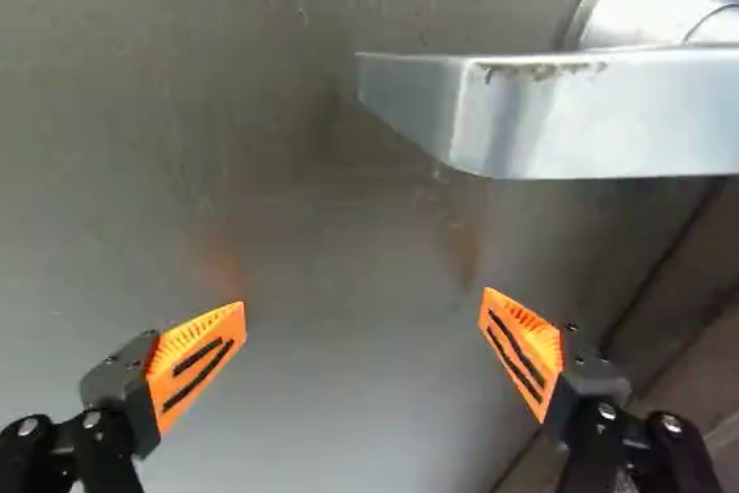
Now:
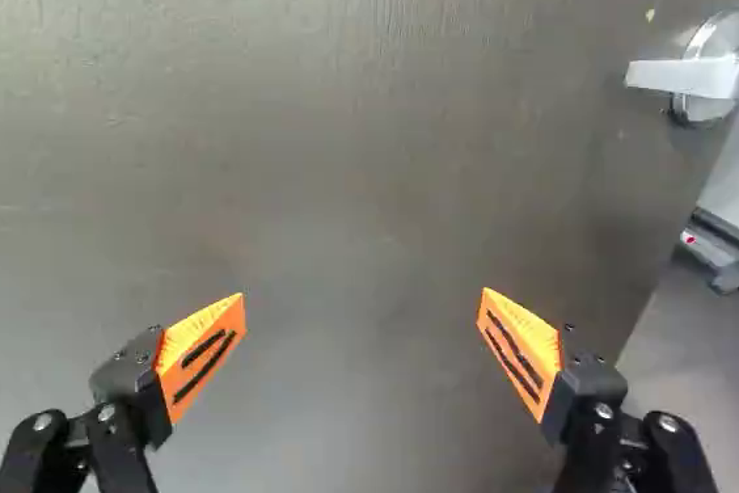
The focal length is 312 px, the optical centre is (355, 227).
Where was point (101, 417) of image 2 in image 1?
on the gripper
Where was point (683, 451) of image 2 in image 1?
on the gripper
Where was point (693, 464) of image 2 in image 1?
on the gripper
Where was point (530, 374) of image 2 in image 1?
on the gripper
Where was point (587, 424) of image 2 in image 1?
on the gripper
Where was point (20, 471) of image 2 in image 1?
on the gripper
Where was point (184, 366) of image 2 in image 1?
on the gripper
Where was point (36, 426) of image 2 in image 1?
on the gripper
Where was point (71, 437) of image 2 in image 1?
on the gripper
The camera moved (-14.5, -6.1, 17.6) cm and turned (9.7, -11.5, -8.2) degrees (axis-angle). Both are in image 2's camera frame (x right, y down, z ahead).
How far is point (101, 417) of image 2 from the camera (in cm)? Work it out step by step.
Match in image 1: it moves with the camera, so can't triangulate
Depth ≈ 9.8 cm
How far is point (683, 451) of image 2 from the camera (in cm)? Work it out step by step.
Match in image 1: it moves with the camera, so can't triangulate
Depth ≈ 8.8 cm
